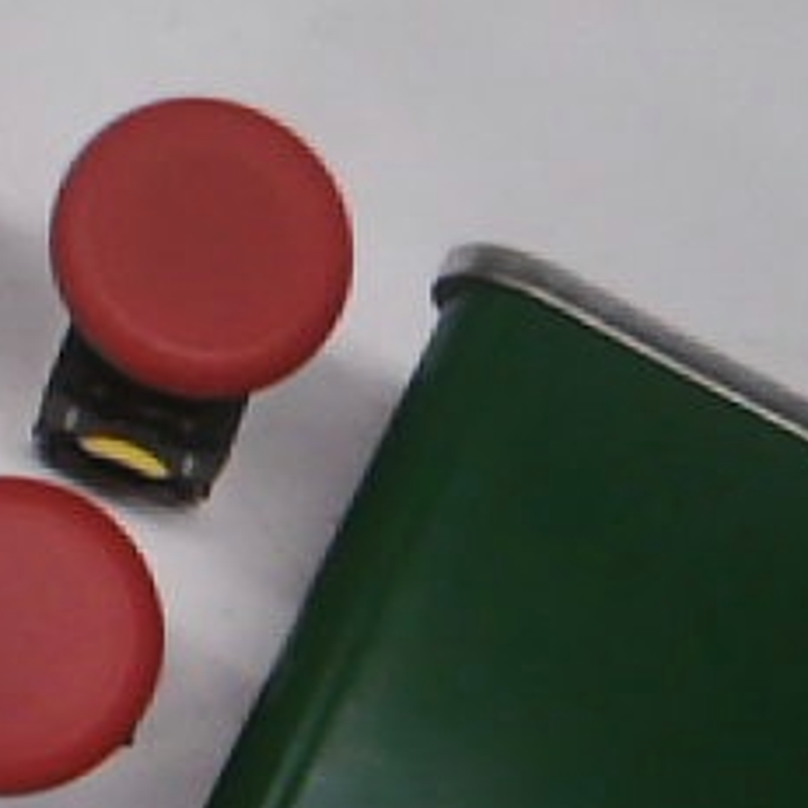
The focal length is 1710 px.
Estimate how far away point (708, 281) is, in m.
0.306
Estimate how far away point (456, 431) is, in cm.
22.3
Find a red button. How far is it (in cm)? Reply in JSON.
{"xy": [204, 250], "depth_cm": 21.3}
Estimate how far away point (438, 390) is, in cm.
22.6
